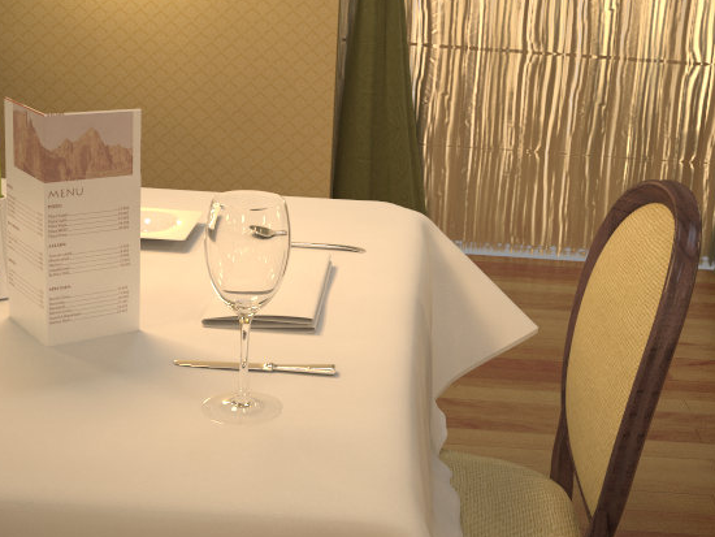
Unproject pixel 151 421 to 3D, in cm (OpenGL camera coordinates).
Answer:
(-21, -15, -120)

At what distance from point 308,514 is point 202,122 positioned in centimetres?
323

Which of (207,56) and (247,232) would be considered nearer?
(247,232)

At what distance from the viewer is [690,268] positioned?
1.31 meters

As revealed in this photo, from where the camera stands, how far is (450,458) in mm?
1735

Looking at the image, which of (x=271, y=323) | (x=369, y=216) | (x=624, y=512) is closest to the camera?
(x=271, y=323)

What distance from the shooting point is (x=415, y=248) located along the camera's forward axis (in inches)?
72.5

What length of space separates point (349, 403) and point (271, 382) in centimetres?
10

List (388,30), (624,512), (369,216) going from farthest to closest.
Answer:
(388,30)
(624,512)
(369,216)

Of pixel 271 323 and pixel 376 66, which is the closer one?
pixel 271 323

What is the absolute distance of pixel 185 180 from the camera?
4215 millimetres

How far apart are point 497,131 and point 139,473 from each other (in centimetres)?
333

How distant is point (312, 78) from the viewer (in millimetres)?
4075

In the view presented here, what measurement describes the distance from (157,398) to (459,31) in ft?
10.3

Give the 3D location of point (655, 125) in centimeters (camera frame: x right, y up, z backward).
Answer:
(112, 53, -424)

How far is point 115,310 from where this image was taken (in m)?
1.41

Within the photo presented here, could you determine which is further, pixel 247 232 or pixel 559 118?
pixel 559 118

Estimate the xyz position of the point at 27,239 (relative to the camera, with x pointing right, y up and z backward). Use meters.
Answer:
(-0.38, 0.03, -1.38)

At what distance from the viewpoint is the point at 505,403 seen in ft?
10.2

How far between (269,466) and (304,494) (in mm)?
63

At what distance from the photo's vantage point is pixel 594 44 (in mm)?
4151

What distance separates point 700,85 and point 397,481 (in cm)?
342

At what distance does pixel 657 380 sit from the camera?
130 cm
